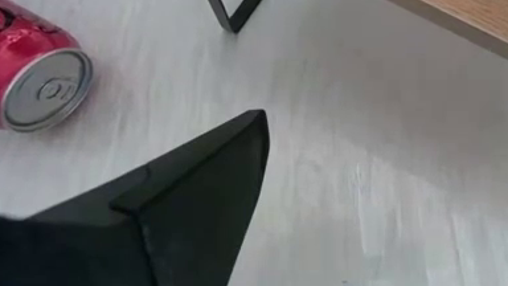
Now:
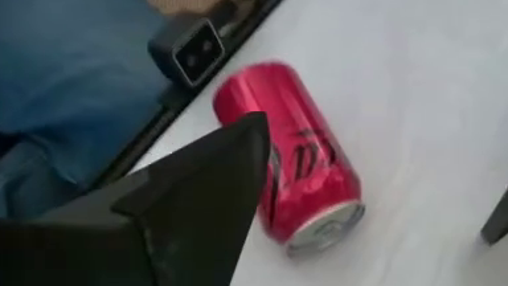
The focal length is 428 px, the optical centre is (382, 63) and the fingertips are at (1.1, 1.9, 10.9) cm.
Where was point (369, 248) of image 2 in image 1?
[124, 89]
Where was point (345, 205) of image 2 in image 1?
[47, 58]
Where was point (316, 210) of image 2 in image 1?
[12, 76]
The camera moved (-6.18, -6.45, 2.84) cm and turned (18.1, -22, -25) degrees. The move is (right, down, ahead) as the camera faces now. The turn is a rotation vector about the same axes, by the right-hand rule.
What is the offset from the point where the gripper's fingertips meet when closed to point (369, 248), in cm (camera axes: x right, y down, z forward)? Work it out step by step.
Same point in image 1: (124, 89)
Lens distortion: small
Without the rotation = (124, 89) rotated by (-18.1, 22, 25) degrees = (290, 146)
Disparity in y = 146 - 248 = -102 px
Pixels from centre = 146 - 63 = 83 px
Depth = (focal length * move down - pixels from centre * move ahead) / disparity = (428 * (-6.45) - 83 * 2.84) / (-102) = (-2760.6 - 235.72) / (-102) = -2996.32 / (-102) = 29.4 cm
Right of the camera = (x - centre x) * depth / focal length = (369 - 382) * 29.4 / 428 = -0.9 cm
Down from the camera = (y - centre y) * depth / focal length = (248 - 63) * 29.4 / 428 = 12.7 cm
Offset = (right, down, depth) - fingertips = (-0.9, 12.7, 29.4) - (1.1, 1.9, 10.9) = (-2.0, 10.8, 18.5) cm
Between the fingers? no
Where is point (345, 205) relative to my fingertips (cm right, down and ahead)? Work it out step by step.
Same point in image 1: (47, 58)
Lens distortion: small
Without the rotation = (47, 58) rotated by (-18.1, 22, 25) degrees = (255, 96)
Disparity in y = 96 - 205 = -109 px
Pixels from centre = 96 - 63 = 33 px
Depth = (focal length * move down - pixels from centre * move ahead) / disparity = (428 * (-6.45) - 33 * 2.84) / (-109) = (-2760.6 - 93.72) / (-109) = -2854.32 / (-109) = 26.2 cm
Right of the camera = (x - centre x) * depth / focal length = (345 - 382) * 26.2 / 428 = -2.3 cm
Down from the camera = (y - centre y) * depth / focal length = (205 - 63) * 26.2 / 428 = 8.7 cm
Offset = (right, down, depth) - fingertips = (-2.3, 8.7, 26.2) - (1.1, 1.9, 10.9) = (-3.4, 6.8, 15.3) cm
Between the fingers? no
